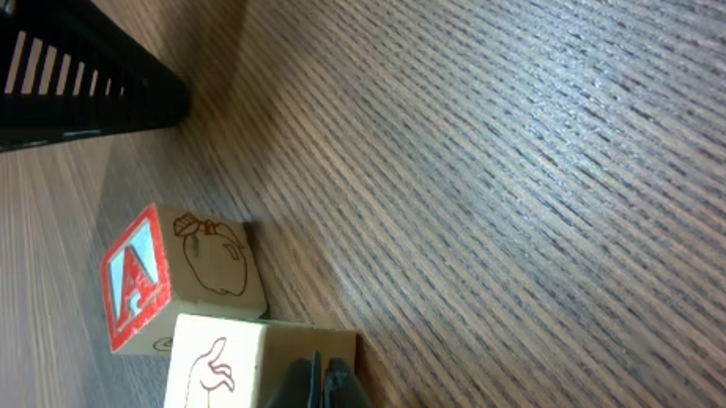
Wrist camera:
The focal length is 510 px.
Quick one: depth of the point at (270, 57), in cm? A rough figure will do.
16 cm

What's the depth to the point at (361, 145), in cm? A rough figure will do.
13 cm

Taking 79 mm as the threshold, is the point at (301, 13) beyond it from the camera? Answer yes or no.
yes

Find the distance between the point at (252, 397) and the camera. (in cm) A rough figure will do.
9 cm

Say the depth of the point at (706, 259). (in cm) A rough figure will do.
8 cm

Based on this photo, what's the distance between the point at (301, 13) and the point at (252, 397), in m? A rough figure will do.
0.11 m

